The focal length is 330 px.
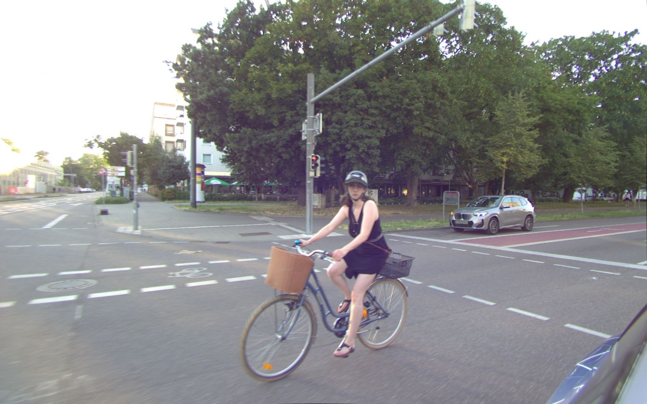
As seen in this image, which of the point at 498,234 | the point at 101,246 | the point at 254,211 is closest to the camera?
the point at 101,246

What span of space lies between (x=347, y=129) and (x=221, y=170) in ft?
129

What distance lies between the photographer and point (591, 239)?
1134 centimetres

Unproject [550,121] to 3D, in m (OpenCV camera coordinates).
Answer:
(17.29, -5.49, 24.95)

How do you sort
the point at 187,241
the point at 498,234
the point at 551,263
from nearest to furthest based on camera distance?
1. the point at 551,263
2. the point at 187,241
3. the point at 498,234

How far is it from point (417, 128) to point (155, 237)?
45.8 ft

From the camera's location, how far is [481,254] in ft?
29.1

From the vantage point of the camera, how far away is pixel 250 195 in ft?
146

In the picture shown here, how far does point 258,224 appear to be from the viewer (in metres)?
16.1

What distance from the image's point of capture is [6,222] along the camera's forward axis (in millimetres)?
15408

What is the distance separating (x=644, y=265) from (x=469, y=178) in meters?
57.1

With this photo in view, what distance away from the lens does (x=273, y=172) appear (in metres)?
24.5

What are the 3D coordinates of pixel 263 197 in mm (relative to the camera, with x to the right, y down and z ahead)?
(-7611, -70, 45467)

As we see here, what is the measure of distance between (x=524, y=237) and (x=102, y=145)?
144 ft

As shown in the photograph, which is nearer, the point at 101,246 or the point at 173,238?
the point at 101,246

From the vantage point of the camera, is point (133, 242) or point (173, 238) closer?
point (133, 242)

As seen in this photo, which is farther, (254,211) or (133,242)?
(254,211)

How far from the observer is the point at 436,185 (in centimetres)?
7817

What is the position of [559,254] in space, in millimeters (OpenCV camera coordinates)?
(6213, 1399, 8631)

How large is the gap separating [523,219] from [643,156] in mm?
26223

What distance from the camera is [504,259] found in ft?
26.5

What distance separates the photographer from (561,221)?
19.3m

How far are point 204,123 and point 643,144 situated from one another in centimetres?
3846
